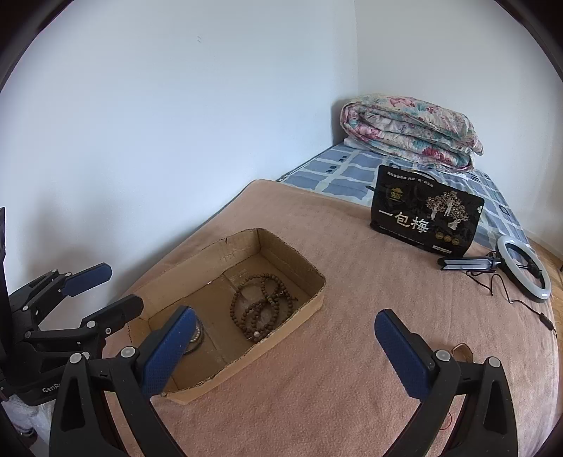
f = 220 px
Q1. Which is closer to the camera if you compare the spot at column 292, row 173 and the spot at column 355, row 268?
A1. The spot at column 355, row 268 is closest.

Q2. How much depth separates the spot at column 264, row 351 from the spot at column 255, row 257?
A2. 0.14 meters farther.

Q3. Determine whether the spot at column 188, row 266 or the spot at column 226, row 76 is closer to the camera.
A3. The closer one is the spot at column 188, row 266.

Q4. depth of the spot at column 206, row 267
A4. It's 0.34 meters away.

